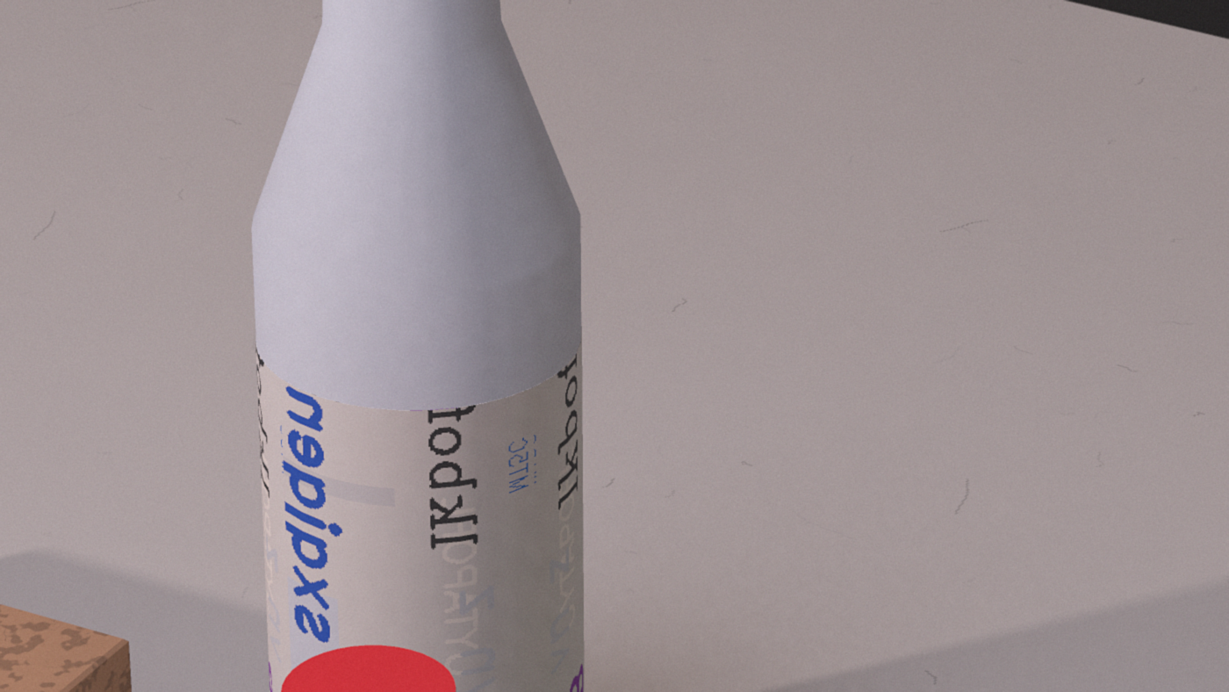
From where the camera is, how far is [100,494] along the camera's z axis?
1.080 meters

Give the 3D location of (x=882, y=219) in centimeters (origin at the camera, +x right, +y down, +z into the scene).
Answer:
(6.6, -3.1, 120.4)

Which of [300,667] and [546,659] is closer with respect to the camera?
[300,667]

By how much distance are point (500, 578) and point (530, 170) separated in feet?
0.253

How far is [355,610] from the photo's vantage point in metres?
0.892

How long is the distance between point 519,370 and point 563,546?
4.3 centimetres

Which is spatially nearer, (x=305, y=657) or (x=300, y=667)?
(x=300, y=667)

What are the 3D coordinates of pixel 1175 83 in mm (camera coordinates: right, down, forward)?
(147, -69, 1277)

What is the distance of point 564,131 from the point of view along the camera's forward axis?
1.251 m

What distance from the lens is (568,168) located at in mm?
1231

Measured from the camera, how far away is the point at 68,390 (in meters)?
1.125

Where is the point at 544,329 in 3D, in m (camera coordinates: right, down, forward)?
(-0.013, -0.003, 0.876)

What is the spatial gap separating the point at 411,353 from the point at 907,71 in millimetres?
440

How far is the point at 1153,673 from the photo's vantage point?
1.011 meters

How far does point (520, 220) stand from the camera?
2.841 ft

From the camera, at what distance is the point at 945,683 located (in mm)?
1008

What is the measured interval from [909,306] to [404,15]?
33.3cm

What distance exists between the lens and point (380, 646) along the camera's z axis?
0.847m

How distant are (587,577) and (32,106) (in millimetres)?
285

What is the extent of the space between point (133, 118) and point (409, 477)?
40.1 cm
